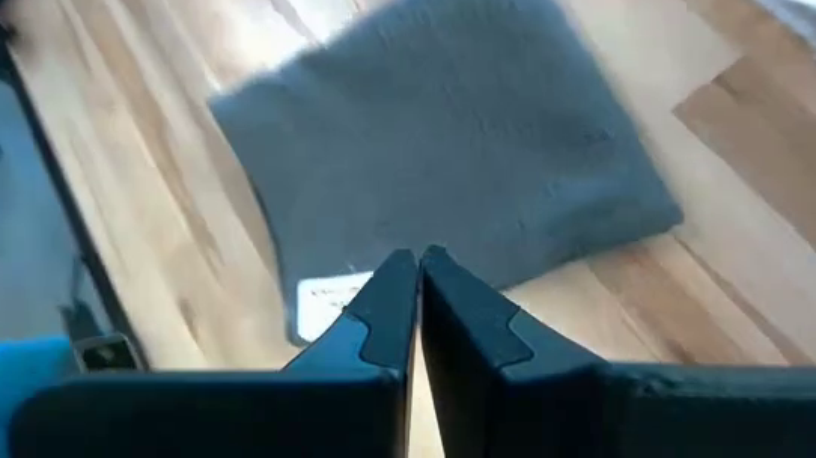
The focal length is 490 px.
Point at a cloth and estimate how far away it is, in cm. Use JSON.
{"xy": [438, 133], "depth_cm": 31.4}
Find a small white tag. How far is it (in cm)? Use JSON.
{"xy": [324, 294], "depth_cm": 33.5}
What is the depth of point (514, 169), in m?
0.293
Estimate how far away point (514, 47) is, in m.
0.301
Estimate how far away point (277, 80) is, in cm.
37.0
